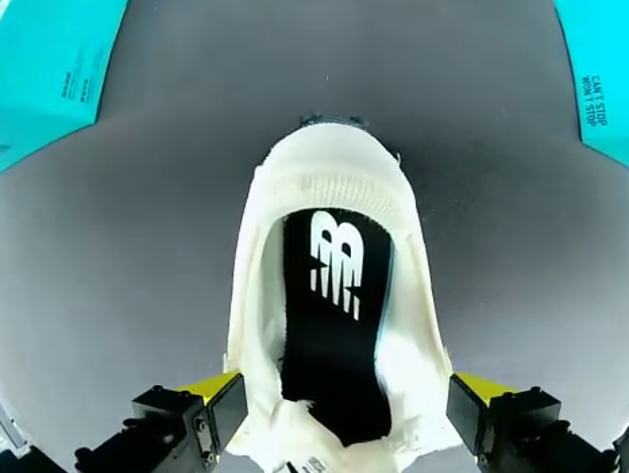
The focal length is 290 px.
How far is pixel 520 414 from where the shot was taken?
5.2 centimetres

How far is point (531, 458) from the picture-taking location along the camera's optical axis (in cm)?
3.6

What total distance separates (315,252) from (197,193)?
95 mm

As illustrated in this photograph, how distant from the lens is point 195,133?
0.17 metres

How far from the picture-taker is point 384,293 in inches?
5.64

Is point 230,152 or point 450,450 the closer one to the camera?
point 230,152

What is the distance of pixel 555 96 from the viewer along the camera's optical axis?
0.536 feet

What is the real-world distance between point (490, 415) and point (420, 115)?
0.586 feet

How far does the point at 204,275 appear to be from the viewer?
7.53 inches

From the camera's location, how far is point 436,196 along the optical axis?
18.2 centimetres

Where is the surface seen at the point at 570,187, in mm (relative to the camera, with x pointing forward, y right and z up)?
(177, 226, 55)

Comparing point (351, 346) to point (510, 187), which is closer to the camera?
point (351, 346)

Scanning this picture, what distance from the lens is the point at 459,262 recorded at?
0.19 m

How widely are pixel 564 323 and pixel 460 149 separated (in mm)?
217

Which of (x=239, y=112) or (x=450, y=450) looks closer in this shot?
(x=239, y=112)

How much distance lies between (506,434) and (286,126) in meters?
0.19

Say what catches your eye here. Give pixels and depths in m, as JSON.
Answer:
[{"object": "black insole", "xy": [331, 306], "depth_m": 0.151}]

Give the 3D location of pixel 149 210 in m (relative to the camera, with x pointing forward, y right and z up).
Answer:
(0.184, -0.122, 0.023)
